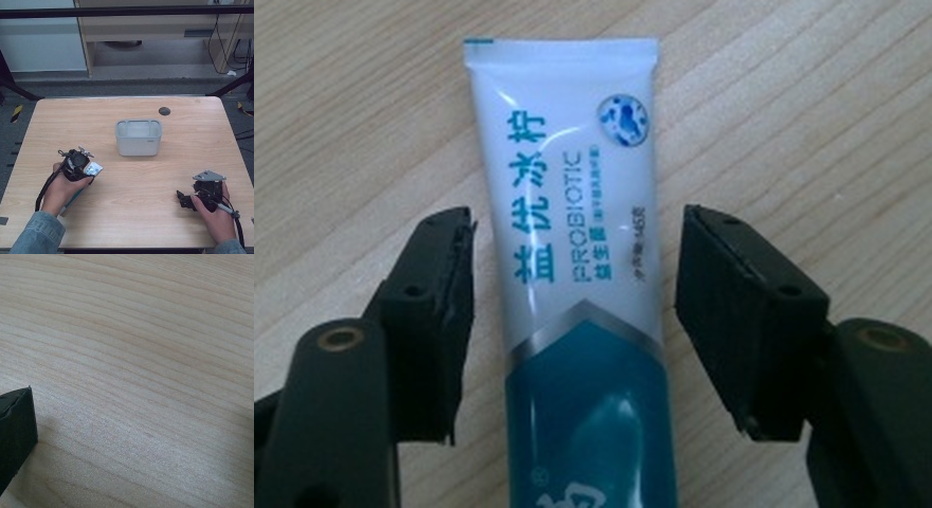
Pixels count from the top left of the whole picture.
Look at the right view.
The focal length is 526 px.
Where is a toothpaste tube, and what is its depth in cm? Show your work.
Location: (578, 292)
Endpoints: (499, 277), (658, 269)
Span in pixels = √((658 − 499)² + (277 − 269)²) = 159 px
Actual span ≈ 3.4 cm
Depth = focal length × actual span ÷ span in pixels = 526 × 3.4 ÷ 159 = 11.2 cm
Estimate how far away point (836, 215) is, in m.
0.122
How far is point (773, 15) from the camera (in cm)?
13.0
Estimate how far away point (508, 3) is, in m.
0.137
